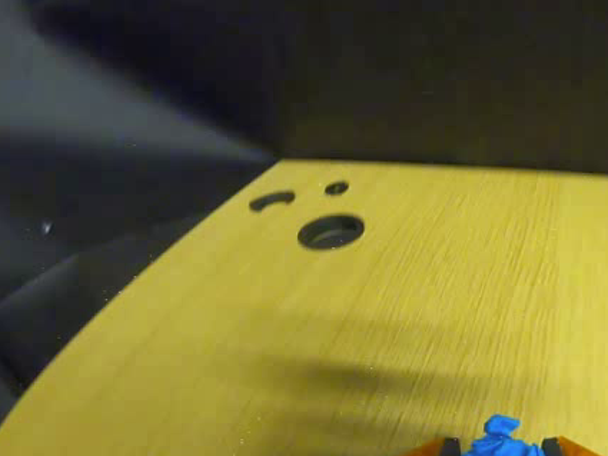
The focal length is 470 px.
> When you look at this picture and think about how far things are from the camera, which would you say is nearer, the point at column 309, row 146 or the point at column 580, row 110? Format: JSON
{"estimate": "point at column 580, row 110"}
> Could you check which is nearer to the camera, the point at column 590, row 333 or the point at column 502, row 210? Format: JSON
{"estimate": "point at column 590, row 333"}
> Could you estimate how far the point at column 348, row 80 is from the camera? I need it in inches. Format: JSON
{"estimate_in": 14.5}
> Not the pixel distance, the real one: how far is the point at column 218, row 432 from the point at column 580, row 110? I need it in inches. Format: JSON
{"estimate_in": 13.6}
> Is the point at column 429, row 29 nearer to the camera than the point at column 218, row 432, or the other way round? Format: JSON
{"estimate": "point at column 218, row 432"}
> Between the point at column 429, row 29 and the point at column 348, row 80, what's the distance? I need it in inches. Format: JSON
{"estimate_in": 3.5}
> Any idea how far the point at column 590, row 333 is from the point at column 502, row 210? I need it in inches. Format: JSON
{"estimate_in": 6.0}
